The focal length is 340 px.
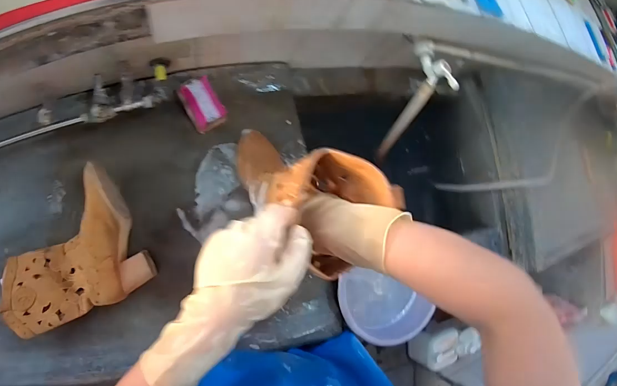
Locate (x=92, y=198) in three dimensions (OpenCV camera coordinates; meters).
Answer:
(-0.370, 0.003, 0.508)

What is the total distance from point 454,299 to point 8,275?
2.468ft

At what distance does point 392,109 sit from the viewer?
3.542ft

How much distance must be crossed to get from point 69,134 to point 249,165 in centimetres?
40.0

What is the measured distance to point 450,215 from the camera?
3.745 feet

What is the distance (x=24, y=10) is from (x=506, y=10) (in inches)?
33.28

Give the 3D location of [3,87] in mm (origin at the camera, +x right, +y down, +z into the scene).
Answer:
(-544, -221, 426)

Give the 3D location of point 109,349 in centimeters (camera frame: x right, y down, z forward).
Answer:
(-38.5, 31.0, 54.4)

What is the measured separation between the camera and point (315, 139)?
147.0cm

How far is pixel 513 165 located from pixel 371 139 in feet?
1.760

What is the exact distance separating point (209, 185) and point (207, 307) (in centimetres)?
41.7

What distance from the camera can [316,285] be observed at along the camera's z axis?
0.689m

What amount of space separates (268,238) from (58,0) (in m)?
0.380

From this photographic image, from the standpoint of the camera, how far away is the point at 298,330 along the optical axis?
0.652 meters

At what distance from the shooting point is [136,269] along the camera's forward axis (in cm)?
53.1

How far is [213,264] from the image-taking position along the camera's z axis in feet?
0.895

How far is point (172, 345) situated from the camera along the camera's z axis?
26.3 cm

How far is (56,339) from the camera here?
49.8cm
